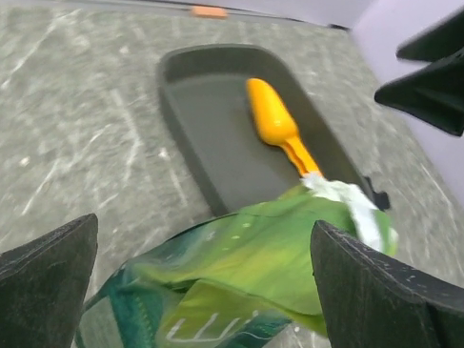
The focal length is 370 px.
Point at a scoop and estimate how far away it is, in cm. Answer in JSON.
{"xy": [277, 128], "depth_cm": 58.0}
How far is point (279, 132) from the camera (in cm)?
58.3
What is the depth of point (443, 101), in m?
0.30
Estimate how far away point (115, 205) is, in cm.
46.3
